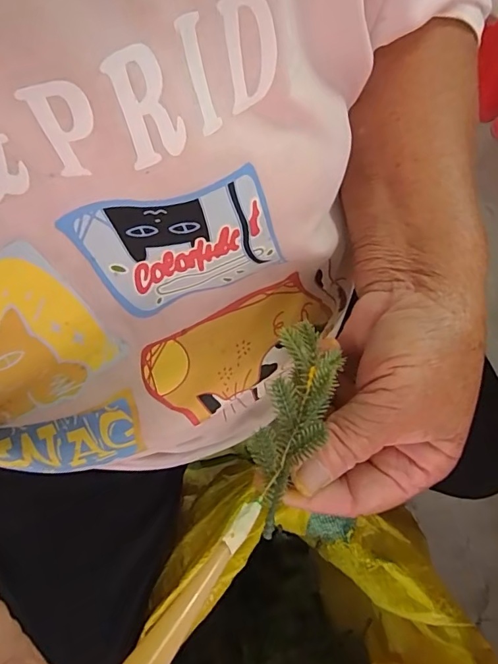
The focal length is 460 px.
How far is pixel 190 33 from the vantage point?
145 millimetres

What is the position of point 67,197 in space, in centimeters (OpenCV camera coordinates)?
(-6.4, -4.8, 16.4)

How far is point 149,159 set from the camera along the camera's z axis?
0.16 metres

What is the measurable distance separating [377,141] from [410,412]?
0.15 meters

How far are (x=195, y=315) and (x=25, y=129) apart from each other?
0.13 meters

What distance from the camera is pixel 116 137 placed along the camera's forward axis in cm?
14.6

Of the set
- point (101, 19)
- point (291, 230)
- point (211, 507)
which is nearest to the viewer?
point (101, 19)

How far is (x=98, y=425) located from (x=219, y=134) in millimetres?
168

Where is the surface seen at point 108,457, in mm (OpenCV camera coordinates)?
(-85, 76, 281)

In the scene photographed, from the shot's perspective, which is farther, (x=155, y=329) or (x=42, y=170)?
(x=155, y=329)

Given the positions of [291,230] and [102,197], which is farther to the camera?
[291,230]

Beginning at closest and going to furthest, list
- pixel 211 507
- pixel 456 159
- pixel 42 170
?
pixel 42 170 < pixel 456 159 < pixel 211 507

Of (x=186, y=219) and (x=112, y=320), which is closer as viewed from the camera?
(x=186, y=219)

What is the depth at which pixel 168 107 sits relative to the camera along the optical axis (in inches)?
5.88

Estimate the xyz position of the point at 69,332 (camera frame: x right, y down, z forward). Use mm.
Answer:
(-80, 0, 207)

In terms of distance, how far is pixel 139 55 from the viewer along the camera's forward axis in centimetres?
13.7

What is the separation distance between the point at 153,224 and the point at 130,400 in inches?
3.92

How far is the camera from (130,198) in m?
0.17

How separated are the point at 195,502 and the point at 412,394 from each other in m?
0.35

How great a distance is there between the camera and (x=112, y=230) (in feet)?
0.60

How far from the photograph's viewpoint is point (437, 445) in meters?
0.20

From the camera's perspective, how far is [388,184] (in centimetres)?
24.5

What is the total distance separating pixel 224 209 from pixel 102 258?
56 mm
